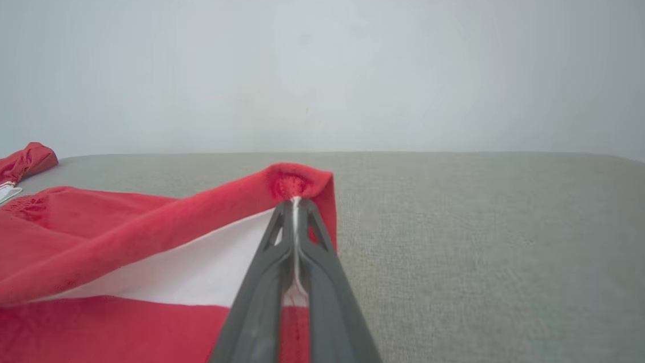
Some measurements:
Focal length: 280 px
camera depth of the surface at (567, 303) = 18.2 cm
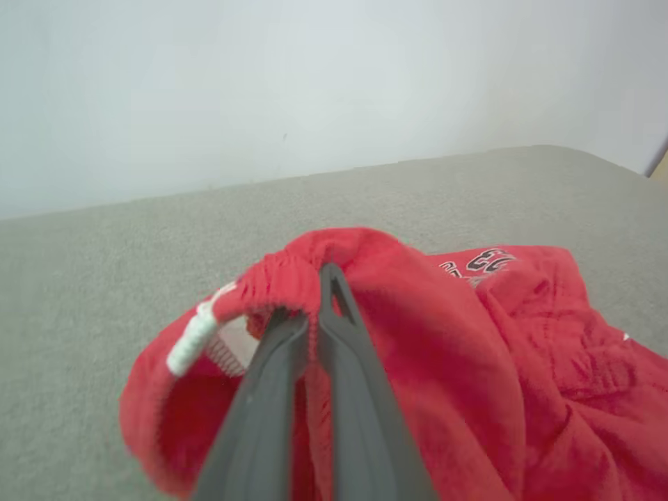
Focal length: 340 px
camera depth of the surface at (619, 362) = 18.1 cm
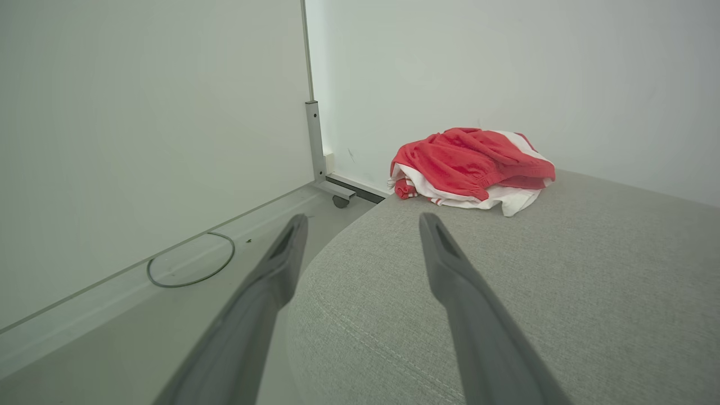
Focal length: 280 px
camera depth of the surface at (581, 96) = 56.5 cm
